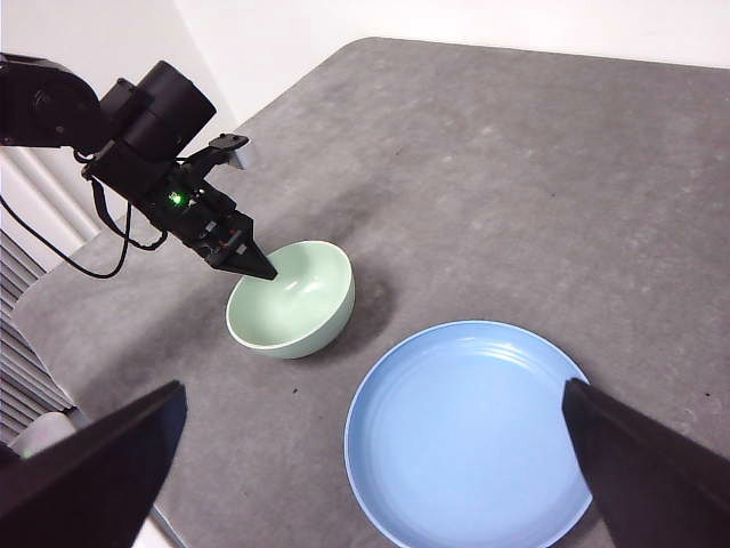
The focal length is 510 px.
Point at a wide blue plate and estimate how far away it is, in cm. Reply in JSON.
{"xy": [467, 434], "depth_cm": 41.5}
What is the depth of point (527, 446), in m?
0.40
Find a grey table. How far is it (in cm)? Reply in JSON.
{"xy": [514, 172], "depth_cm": 61.8}
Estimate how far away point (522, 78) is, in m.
0.75
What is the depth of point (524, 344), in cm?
44.4
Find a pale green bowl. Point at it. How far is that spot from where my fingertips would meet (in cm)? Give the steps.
Where the fingertips would meet: pixel (378, 395), depth ≈ 12.3 cm
Pale green bowl: pixel (291, 298), depth ≈ 56.7 cm
Ahead = object depth - fingertip depth = 56.7 - 12.3 = 44.4 cm
Right of the fingertips ≈ -9.2 cm
Down from the fingertips ≈ -0.1 cm
Straight-line distance = √(ahead² + right² + down²) = √(44.4² + (-9.2)² + (-0.1)²) = 45.3 cm
